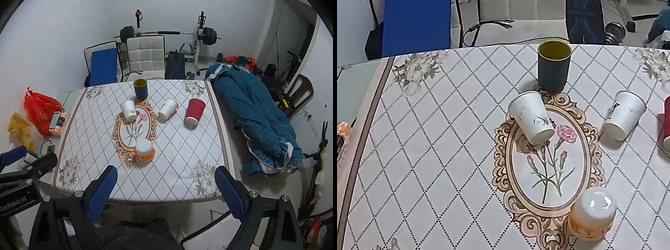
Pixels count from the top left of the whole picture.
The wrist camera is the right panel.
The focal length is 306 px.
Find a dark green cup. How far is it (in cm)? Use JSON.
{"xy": [554, 64], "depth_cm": 61.1}
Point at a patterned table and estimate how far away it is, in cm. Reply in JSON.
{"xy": [442, 213], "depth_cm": 54.6}
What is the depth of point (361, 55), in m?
1.123
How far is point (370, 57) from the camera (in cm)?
117.2
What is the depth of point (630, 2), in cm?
225.6
